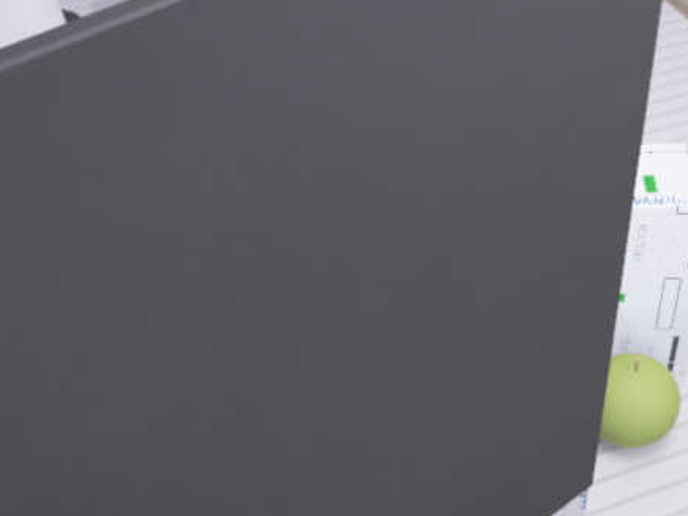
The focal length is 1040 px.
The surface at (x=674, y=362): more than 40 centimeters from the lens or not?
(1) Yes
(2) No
(1) Yes
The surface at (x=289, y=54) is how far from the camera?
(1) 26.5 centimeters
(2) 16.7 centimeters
(1) 26.5 centimeters
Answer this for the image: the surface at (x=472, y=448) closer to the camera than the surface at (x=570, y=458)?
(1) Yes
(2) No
(1) Yes
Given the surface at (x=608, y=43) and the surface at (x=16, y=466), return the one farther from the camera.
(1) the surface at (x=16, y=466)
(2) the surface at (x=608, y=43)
(2) the surface at (x=608, y=43)
